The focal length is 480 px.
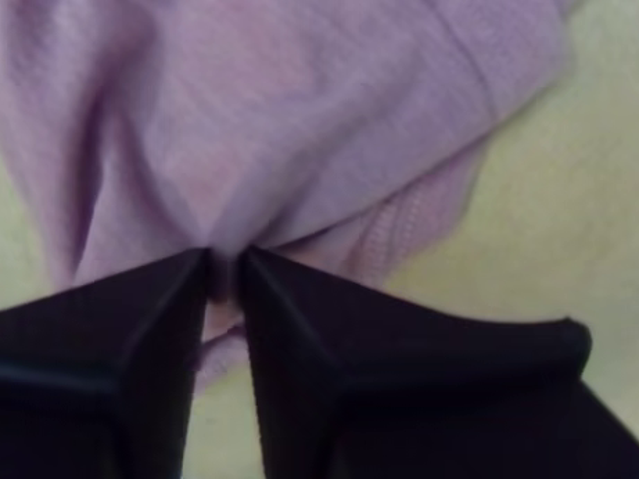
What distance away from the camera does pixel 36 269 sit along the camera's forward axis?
143 mm

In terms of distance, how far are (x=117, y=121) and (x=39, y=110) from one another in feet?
0.071

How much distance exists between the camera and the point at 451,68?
102 millimetres

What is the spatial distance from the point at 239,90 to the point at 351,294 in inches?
2.32

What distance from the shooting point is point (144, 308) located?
2.42 inches

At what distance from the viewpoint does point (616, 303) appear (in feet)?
0.485

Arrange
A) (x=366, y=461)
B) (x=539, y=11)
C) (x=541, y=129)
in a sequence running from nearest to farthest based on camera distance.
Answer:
(x=366, y=461) → (x=539, y=11) → (x=541, y=129)

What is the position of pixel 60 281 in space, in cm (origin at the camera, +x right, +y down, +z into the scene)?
(-8.0, 1.7, 13.5)

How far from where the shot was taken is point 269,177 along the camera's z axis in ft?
0.359

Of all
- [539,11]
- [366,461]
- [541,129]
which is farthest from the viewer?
[541,129]

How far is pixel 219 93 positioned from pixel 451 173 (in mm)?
61

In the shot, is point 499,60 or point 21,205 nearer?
point 499,60

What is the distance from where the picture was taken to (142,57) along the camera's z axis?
0.337 feet

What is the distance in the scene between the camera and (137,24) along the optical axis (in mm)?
98

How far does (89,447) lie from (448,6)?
105mm

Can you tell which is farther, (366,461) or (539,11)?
(539,11)

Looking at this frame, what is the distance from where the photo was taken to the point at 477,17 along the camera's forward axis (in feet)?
0.316

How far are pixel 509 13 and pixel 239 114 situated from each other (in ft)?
0.226

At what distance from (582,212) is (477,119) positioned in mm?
54

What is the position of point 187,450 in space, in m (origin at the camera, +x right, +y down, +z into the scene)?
(-0.051, 0.093, 0.185)

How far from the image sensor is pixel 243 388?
6.41 inches

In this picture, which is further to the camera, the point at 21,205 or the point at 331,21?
the point at 21,205

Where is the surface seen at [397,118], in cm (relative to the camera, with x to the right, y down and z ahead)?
(1.8, -2.7, 10.6)
